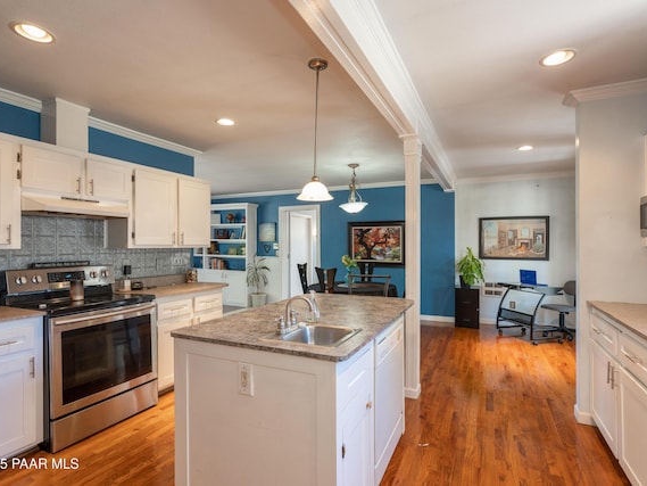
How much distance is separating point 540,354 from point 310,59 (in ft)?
13.9

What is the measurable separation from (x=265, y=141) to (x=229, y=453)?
3.02 m

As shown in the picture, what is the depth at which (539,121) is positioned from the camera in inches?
125

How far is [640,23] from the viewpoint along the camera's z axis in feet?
5.78

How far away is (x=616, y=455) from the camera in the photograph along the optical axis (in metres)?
2.07

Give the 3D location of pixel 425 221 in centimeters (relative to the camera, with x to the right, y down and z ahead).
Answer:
(178, -37, 615)

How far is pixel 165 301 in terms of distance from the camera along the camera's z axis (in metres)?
3.22

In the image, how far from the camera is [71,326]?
7.98 ft

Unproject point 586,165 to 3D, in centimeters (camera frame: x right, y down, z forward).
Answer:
(190, -56, 254)

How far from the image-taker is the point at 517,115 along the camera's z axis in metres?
3.02

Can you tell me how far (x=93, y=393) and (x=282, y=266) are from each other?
469 centimetres

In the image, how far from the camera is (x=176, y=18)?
177cm

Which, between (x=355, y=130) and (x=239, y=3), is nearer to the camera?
(x=239, y=3)

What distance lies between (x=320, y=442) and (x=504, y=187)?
5.45 m

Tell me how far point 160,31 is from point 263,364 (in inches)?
69.4

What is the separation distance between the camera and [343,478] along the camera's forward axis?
148cm

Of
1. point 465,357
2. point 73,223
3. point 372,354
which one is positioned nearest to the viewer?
point 372,354

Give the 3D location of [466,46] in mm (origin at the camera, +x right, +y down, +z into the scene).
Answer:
(797, -1093, 1969)

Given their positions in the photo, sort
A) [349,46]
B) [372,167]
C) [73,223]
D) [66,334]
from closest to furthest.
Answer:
1. [349,46]
2. [66,334]
3. [73,223]
4. [372,167]

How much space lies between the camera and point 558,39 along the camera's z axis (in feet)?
6.24

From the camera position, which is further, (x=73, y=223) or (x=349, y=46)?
(x=73, y=223)

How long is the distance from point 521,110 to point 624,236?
4.05ft

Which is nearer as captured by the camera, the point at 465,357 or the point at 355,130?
the point at 355,130
